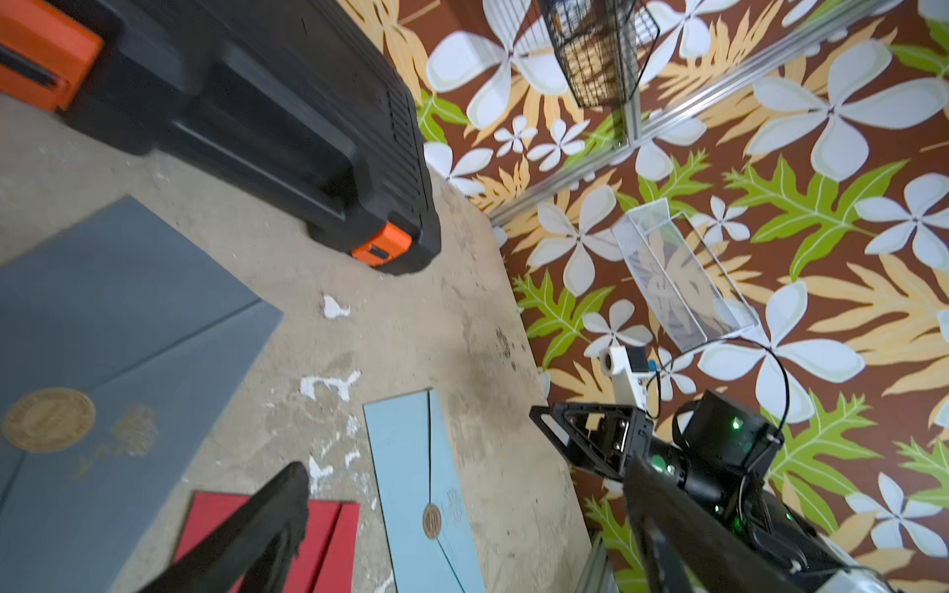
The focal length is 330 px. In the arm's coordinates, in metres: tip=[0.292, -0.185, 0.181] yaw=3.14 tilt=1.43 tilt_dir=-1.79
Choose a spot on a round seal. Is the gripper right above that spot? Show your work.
Round seal: at (433, 515)
Where the gripper would land: (172, 563)
Offset right in the image ≈ 0.193 m
Offset up in the image ≈ 0.065 m
Image right, in the arm's axes = (cos(yaw), sin(yaw)) = (cos(3.14), sin(3.14)) = (-1.000, 0.002)
Image up, in the arm's axes = (-sin(yaw), cos(yaw)) = (-0.002, -1.000)
Move = offset right × image right + offset up × image up = 0.193 × (-1.000, 0.002) + 0.065 × (-0.002, -1.000) = (-0.193, -0.065) m
New position = tip + move = (0.292, -0.185) + (-0.193, -0.065) = (0.099, -0.250) m
Distance to move = √((-0.193)² + (-0.065)²) = 0.204 m
Lined up (within 0.02 m)? 0.204 ≥ 0.02, so no
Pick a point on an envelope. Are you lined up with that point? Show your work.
Envelope: at (433, 552)
Where the gripper would land: (172, 563)
Offset right in the image ≈ 0.198 m
Offset up in the image ≈ 0.039 m
Image right, in the arm's axes = (cos(yaw), sin(yaw)) = (cos(3.14), sin(3.14)) = (-1.000, 0.002)
Image up, in the arm's axes = (-sin(yaw), cos(yaw)) = (-0.002, -1.000)
Move = offset right × image right + offset up × image up = 0.198 × (-1.000, 0.002) + 0.039 × (-0.002, -1.000) = (-0.198, -0.039) m
New position = tip + move = (0.292, -0.185) + (-0.198, -0.039) = (0.094, -0.224) m
Distance to move = √((-0.198)² + (-0.039)²) = 0.202 m
Lined up (within 0.02 m)? 0.202 ≥ 0.02, so no
